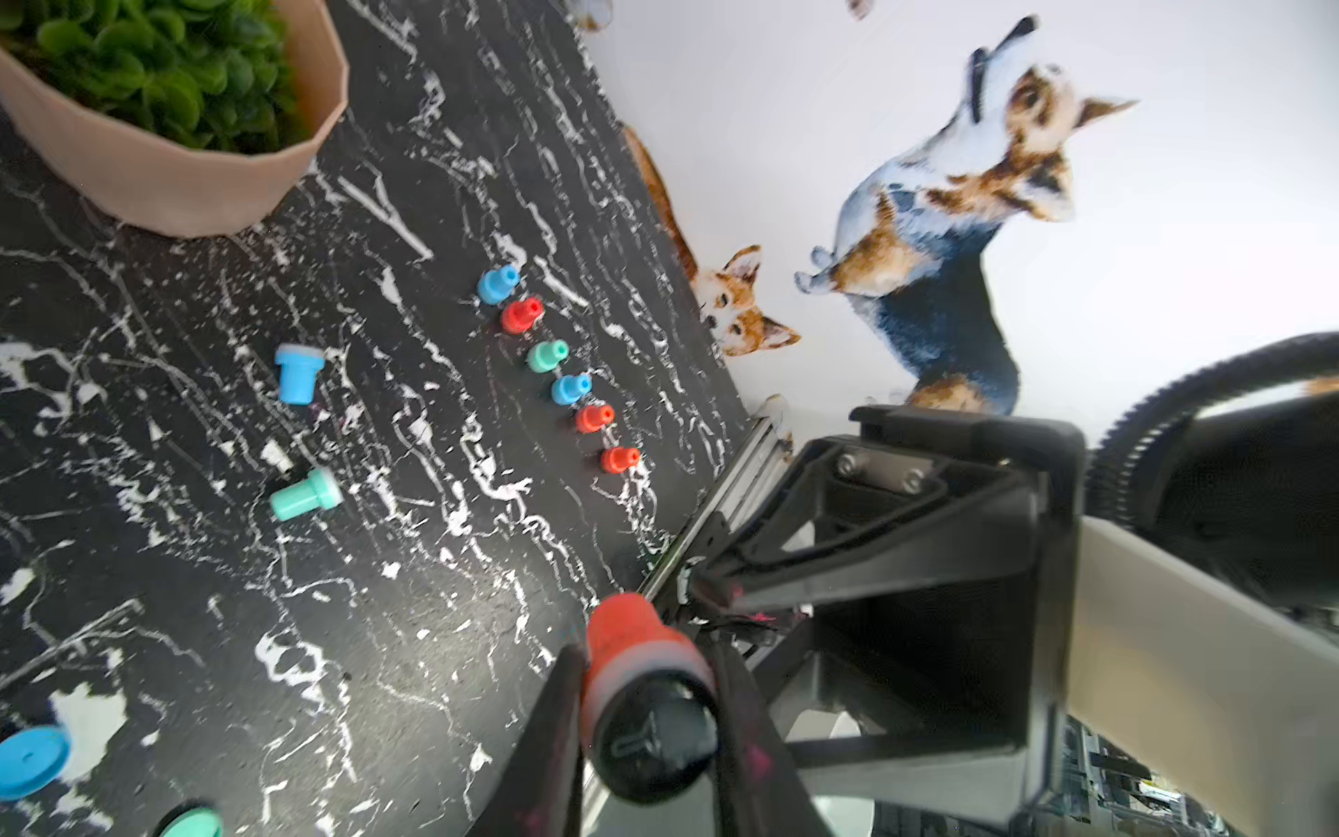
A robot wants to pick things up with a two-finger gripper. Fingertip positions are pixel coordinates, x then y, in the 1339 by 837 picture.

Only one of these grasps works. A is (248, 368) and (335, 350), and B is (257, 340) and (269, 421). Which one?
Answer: A

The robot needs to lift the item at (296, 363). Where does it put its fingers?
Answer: [[287, 319], [307, 437]]

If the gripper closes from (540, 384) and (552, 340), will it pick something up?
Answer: Yes

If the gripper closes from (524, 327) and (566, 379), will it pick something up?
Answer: No

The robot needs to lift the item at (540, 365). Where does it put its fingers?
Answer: [[530, 335], [551, 381]]

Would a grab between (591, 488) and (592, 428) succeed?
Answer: No

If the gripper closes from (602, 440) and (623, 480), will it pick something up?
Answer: Yes

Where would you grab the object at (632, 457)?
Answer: [[610, 439], [616, 481]]

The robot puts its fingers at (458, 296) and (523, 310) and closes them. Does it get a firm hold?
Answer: No

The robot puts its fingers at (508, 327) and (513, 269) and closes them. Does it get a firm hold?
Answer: No

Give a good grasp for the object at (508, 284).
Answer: [[488, 320], [495, 260]]

